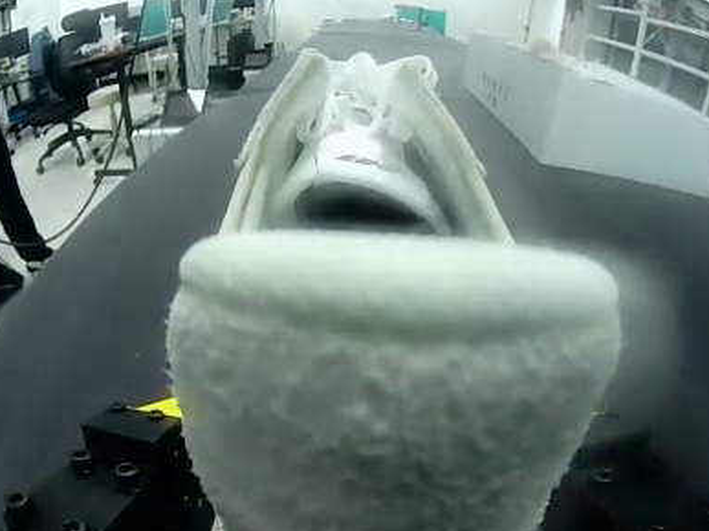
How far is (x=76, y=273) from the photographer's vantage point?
7.47 inches

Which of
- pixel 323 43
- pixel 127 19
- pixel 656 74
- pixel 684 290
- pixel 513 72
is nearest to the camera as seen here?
pixel 684 290

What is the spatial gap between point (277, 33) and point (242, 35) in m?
0.439

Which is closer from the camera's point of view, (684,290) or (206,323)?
(206,323)

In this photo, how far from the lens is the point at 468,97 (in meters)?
0.550

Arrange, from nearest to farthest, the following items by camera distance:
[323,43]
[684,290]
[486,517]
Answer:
[486,517], [684,290], [323,43]

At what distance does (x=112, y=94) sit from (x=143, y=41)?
0.529 metres

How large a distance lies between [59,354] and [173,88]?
1975 millimetres

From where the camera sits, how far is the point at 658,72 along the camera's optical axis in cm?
260.5

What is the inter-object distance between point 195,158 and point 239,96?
240 mm

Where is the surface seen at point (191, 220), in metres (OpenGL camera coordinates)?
(-0.108, 0.029, -0.238)

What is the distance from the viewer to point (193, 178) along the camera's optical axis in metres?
0.287

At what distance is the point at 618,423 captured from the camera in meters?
0.067

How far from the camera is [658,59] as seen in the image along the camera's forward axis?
2486 mm

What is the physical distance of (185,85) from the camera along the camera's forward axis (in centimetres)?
190.1

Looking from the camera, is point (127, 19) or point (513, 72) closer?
point (513, 72)

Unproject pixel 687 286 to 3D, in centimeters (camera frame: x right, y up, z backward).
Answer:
(23.8, -1.8, -20.1)

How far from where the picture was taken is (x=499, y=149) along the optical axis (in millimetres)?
368

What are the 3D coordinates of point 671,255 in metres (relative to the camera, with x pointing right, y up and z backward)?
(0.250, 0.005, -0.231)

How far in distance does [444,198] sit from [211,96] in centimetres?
241.3

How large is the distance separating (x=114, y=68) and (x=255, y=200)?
217.9cm

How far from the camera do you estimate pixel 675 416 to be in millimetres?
125
